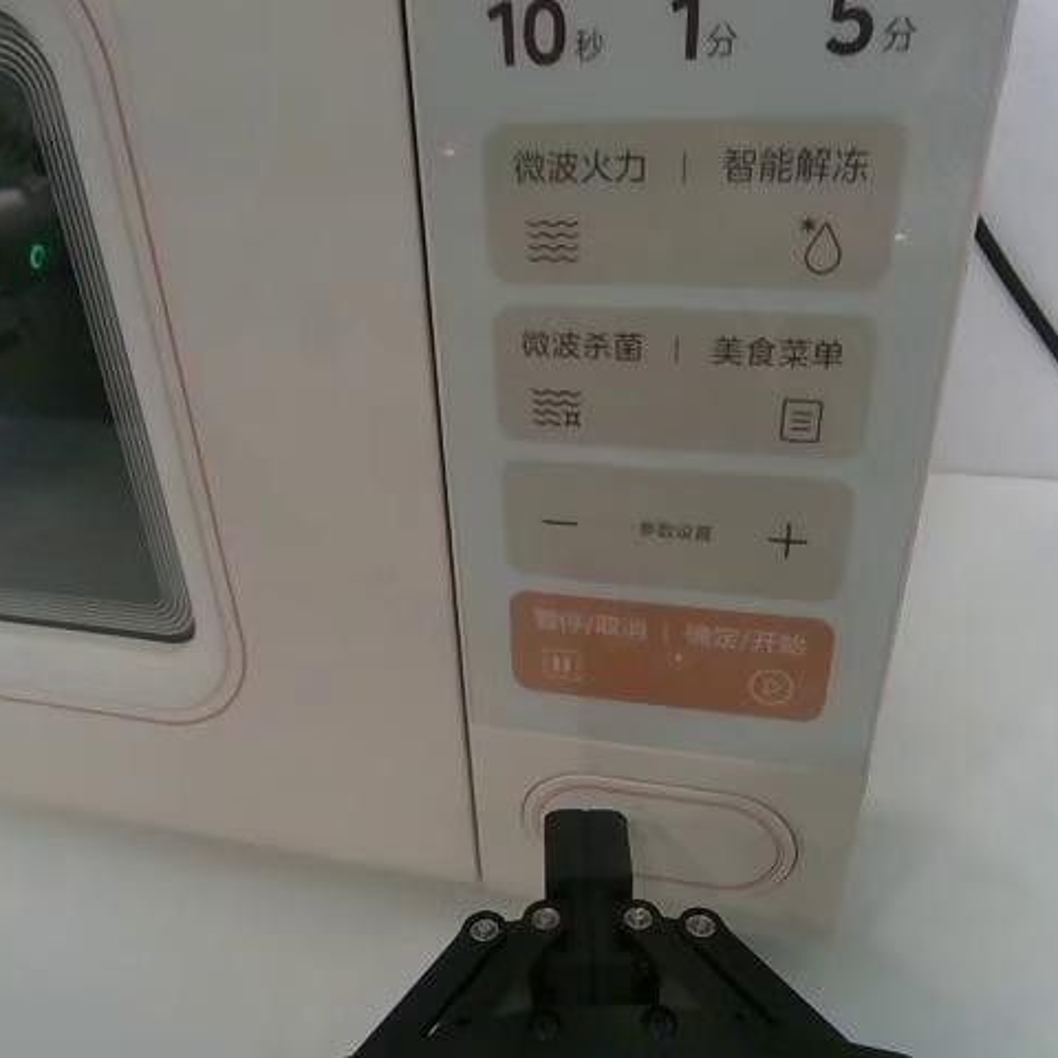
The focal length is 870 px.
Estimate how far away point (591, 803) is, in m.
0.180
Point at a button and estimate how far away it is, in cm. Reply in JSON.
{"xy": [719, 834], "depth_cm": 17.7}
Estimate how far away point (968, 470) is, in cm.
42.7
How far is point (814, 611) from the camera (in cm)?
14.7
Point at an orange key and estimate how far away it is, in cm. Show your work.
Position in the image: (673, 657)
Opposite edges: (513, 641), (829, 672)
Size in the image = √((829 - 513)² + (672 - 641)²) = 318 px
True size ≈ 5.7 cm
Distance = focal length · true size / size in the image = 870 · 5.7 / 318 = 15.6 cm
